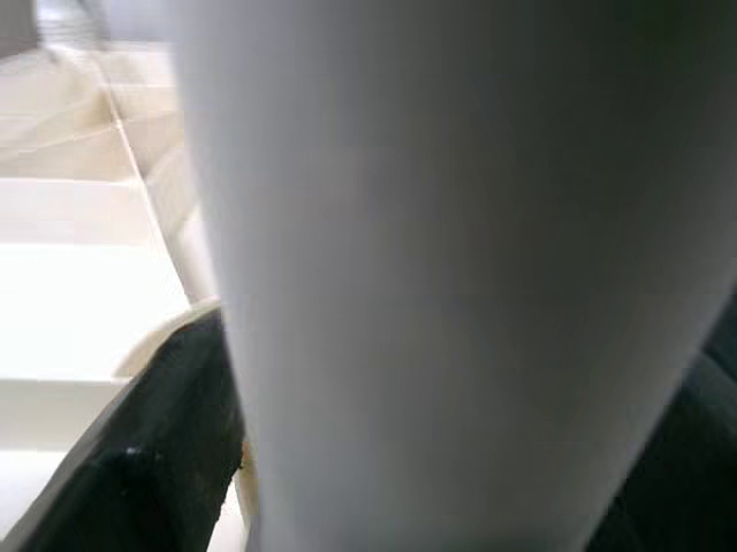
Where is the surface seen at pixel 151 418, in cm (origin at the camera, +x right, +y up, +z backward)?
(-2.7, -1.8, -5.7)

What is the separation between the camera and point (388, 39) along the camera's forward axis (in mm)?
35

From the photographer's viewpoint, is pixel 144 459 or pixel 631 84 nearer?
pixel 631 84

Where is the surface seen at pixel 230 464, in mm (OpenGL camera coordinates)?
(-22, -31, -73)

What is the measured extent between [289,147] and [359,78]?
1.0 centimetres

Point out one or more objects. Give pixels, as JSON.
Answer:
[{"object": "leg", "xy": [461, 277]}]

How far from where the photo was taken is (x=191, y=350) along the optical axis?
6.2 centimetres

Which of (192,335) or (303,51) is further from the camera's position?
(192,335)

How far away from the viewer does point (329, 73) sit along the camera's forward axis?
0.124ft

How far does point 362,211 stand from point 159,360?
3.8 centimetres

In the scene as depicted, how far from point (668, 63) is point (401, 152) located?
21 millimetres

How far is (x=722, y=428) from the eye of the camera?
0.06m

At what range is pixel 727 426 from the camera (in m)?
0.06

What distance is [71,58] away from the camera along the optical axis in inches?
18.26

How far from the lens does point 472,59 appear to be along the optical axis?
3.4cm

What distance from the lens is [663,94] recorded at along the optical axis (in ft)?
0.12
